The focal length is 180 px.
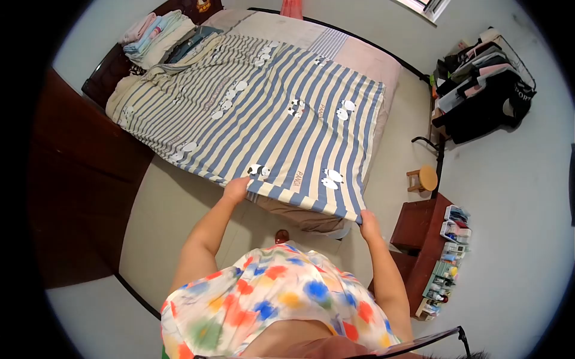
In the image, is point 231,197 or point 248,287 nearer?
point 248,287

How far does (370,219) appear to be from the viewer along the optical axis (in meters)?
0.59

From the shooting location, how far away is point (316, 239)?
148.8cm

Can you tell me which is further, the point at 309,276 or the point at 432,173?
the point at 432,173

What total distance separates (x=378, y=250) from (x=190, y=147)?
95.9 centimetres

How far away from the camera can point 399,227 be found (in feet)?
4.63

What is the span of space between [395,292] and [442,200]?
106.6cm

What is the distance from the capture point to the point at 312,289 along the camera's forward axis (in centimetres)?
28.9

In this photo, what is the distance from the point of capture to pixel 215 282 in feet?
0.76

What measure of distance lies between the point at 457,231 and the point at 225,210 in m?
1.46

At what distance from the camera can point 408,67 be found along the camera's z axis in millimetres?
1745

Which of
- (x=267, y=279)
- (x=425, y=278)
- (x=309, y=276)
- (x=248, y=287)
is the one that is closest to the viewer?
(x=248, y=287)

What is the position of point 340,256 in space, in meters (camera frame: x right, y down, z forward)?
(0.294, 0.585, 1.413)

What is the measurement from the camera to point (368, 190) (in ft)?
4.66

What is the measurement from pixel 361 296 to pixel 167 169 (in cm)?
156.0

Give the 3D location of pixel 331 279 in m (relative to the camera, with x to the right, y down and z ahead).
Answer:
(0.055, 0.187, 0.329)

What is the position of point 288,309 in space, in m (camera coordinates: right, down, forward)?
(-0.024, 0.184, 0.228)

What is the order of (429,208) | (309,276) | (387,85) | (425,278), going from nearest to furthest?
(309,276) < (425,278) < (429,208) < (387,85)

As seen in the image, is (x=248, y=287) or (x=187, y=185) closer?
(x=248, y=287)

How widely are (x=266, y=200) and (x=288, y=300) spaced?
82.9 cm

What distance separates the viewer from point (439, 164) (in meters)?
1.60

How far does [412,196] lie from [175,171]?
2048mm

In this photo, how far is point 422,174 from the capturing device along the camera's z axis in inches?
51.76
